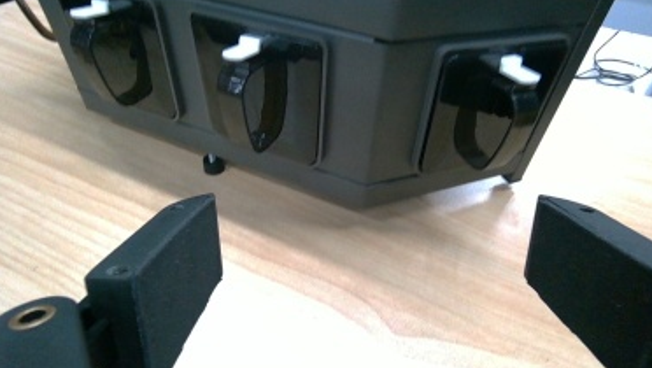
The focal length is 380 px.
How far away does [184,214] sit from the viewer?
0.281 ft

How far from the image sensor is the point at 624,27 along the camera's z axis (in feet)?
4.868

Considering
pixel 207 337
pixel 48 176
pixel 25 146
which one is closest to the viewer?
pixel 207 337

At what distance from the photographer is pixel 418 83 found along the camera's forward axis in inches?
7.73

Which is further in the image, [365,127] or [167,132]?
[167,132]

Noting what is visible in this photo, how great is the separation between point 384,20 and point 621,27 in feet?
6.049

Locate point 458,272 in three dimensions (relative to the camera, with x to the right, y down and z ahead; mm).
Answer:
(85, 57, 240)

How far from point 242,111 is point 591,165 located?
0.298 meters

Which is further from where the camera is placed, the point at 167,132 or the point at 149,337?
the point at 167,132

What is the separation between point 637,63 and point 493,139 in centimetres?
218.8

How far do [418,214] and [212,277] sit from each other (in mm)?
202

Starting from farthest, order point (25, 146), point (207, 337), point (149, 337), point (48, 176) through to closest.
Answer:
1. point (25, 146)
2. point (48, 176)
3. point (207, 337)
4. point (149, 337)

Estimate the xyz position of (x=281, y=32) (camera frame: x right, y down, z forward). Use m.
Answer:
(-0.022, -0.076, 0.194)

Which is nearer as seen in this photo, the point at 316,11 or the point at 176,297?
the point at 176,297

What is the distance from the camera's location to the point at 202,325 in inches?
8.32

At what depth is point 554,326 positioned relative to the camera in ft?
0.707

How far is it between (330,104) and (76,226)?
7.51 inches

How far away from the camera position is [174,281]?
0.077m

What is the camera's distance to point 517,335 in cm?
21.1

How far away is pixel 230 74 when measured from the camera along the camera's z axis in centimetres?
19.6

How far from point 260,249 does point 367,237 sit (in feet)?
0.236

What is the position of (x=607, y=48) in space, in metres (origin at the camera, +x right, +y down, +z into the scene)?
(1.436, -0.693, 1.893)

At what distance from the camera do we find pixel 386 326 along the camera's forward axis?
0.700 feet
